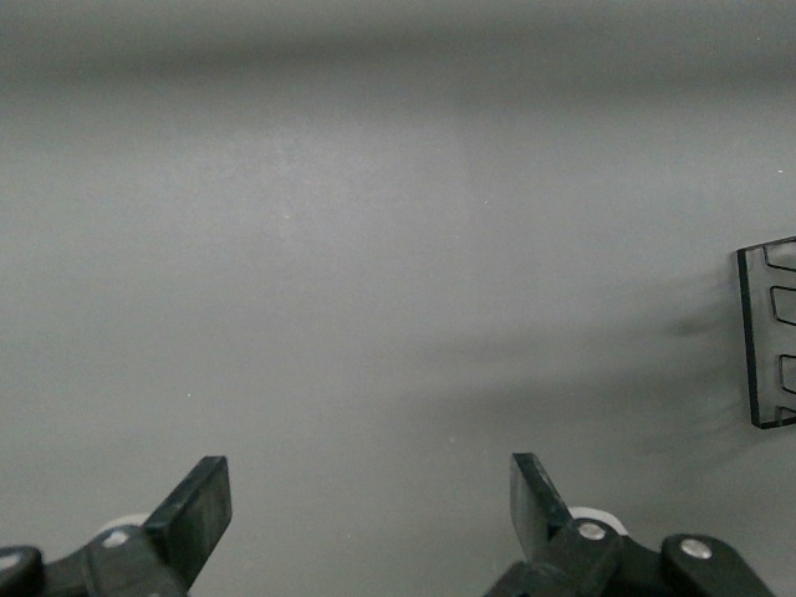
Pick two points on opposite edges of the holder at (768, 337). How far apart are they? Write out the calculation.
True size ~ 22.7 cm
Edges: (764, 244), (764, 428)
Apparent size = 428 - 244 = 184 px
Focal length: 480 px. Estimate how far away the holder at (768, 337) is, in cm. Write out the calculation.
Distance from the camera = focal length * true size / apparent size = 480 * 22.7 / 184 = 59.2 cm
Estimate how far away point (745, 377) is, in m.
0.585
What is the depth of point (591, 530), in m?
0.104
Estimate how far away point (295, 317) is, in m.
0.570
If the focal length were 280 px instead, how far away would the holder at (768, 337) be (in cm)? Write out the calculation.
Distance from the camera = focal length * true size / apparent size = 280 * 22.7 / 184 = 34.5 cm
